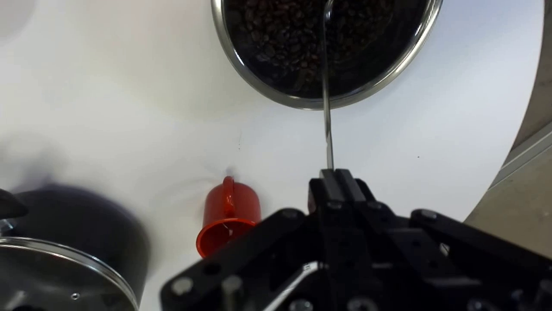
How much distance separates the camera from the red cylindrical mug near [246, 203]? 41.1 cm
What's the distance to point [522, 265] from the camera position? 9.8 cm
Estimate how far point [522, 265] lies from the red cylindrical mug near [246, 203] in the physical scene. 33.4 cm
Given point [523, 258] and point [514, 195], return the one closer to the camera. Point [523, 258]
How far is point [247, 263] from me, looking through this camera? 9.3 cm
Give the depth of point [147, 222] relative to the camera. 46.6 cm
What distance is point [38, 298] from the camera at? 36.0 cm
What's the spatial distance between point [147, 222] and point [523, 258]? 45.7 cm
